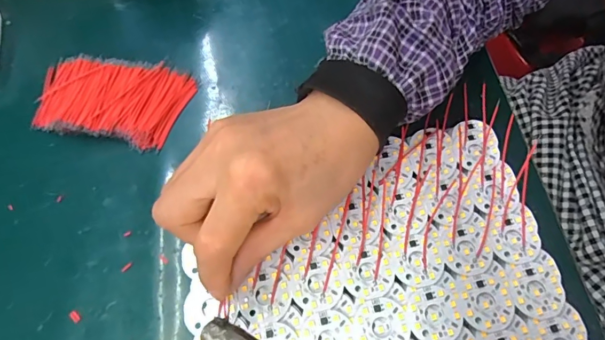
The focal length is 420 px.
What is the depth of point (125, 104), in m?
0.327
